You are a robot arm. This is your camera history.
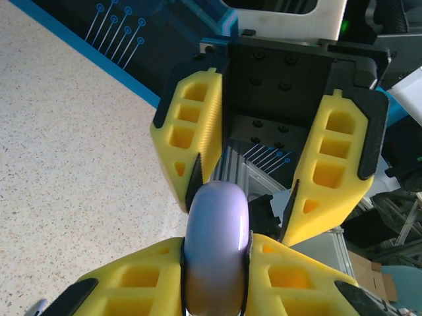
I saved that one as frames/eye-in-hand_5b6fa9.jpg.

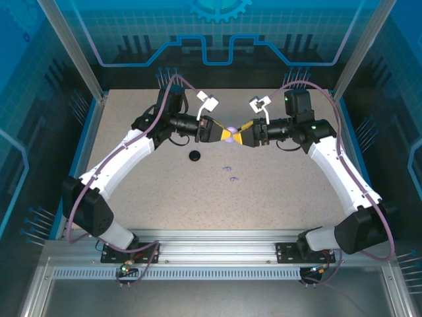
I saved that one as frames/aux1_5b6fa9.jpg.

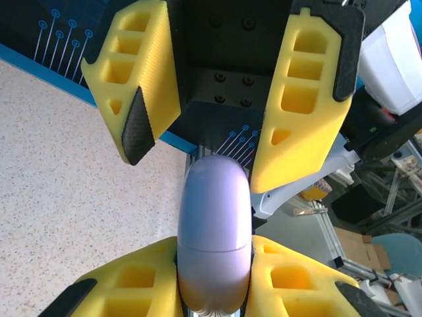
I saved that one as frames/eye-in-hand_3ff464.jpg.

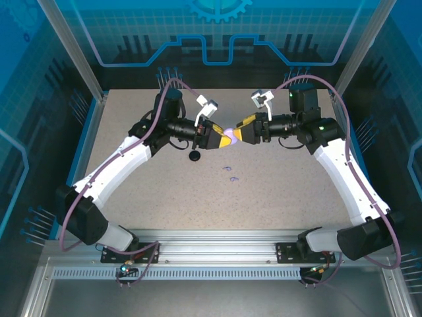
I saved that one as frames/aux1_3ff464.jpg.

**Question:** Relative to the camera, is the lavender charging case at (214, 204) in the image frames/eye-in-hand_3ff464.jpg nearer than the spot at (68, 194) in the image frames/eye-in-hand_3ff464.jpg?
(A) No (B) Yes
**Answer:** (B)

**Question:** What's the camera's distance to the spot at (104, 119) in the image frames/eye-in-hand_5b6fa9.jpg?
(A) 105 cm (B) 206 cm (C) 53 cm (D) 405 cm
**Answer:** (C)

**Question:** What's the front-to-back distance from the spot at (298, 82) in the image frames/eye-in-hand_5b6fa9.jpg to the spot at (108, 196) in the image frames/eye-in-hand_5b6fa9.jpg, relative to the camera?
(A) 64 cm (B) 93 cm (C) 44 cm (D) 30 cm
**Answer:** (D)

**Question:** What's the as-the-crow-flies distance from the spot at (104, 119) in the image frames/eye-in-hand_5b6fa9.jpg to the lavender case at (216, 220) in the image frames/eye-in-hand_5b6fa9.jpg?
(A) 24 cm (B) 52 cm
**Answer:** (B)

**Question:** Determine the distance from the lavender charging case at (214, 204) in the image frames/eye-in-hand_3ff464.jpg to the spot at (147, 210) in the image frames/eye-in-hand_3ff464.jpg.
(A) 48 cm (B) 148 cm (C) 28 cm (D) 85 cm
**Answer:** (A)

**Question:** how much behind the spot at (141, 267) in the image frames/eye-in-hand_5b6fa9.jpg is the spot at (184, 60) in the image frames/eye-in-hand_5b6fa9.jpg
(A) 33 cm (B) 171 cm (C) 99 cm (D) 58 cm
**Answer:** (D)

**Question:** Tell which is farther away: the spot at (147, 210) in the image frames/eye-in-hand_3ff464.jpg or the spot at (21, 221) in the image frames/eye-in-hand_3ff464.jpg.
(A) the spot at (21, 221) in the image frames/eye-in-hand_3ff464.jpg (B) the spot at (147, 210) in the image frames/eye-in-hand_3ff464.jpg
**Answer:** (B)

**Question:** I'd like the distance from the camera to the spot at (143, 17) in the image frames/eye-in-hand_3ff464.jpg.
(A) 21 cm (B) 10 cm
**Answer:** (B)

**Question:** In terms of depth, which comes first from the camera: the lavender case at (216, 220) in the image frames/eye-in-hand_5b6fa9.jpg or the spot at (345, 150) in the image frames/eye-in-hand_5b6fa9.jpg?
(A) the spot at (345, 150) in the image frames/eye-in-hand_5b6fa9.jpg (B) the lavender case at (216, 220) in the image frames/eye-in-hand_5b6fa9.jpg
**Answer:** (B)

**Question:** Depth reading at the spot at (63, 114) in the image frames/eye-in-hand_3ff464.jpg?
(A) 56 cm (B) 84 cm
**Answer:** (A)

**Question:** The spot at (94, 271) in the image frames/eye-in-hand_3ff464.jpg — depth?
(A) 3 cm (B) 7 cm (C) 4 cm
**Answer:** (B)

